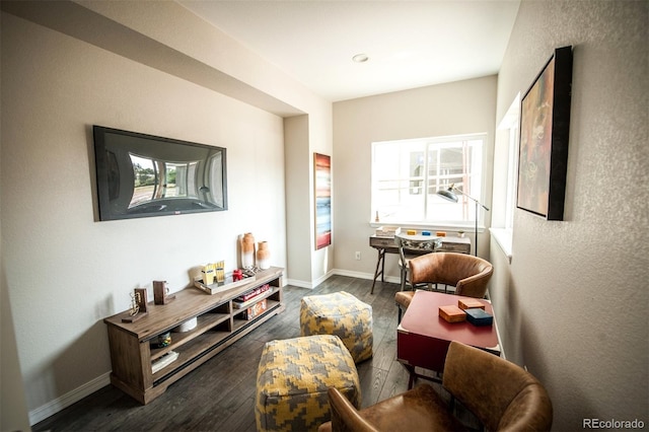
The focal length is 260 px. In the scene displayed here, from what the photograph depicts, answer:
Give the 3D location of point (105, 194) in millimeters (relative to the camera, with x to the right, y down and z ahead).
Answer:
(-1551, -155, 1880)

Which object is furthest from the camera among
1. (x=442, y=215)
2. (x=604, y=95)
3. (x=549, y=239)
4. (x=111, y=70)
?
(x=442, y=215)

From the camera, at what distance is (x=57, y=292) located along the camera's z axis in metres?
1.71

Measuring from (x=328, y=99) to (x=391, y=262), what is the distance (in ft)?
8.67

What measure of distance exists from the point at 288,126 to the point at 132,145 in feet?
6.86

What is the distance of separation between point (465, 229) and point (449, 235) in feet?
0.69

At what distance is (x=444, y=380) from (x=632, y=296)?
2.65ft

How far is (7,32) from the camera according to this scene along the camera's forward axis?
4.92 ft

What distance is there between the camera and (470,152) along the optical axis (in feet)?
11.6

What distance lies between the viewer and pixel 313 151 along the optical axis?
374 cm

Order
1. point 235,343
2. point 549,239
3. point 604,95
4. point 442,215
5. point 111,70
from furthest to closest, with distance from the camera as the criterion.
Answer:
1. point 442,215
2. point 235,343
3. point 111,70
4. point 549,239
5. point 604,95

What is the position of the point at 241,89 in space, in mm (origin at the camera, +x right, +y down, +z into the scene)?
(-839, -1281, 2688)

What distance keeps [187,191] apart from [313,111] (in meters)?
2.08

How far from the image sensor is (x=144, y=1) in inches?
67.9

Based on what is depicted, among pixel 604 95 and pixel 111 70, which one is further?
pixel 111 70

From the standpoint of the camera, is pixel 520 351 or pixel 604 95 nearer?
pixel 604 95

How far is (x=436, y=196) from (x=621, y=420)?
3.34 metres

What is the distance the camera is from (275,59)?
9.09ft

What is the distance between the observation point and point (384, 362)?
219 centimetres

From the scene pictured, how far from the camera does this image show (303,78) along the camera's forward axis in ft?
10.7

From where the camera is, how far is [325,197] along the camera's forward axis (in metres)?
4.04

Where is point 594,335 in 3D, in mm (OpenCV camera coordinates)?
(840, 370, 823)

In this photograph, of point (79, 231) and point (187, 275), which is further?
point (187, 275)
